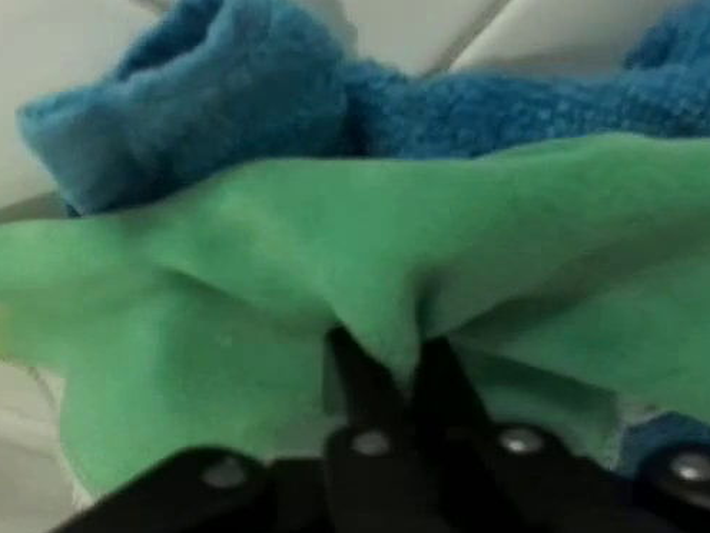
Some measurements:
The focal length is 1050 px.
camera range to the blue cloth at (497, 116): 186 mm.
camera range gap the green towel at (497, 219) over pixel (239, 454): 31 mm.
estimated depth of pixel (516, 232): 154 mm.
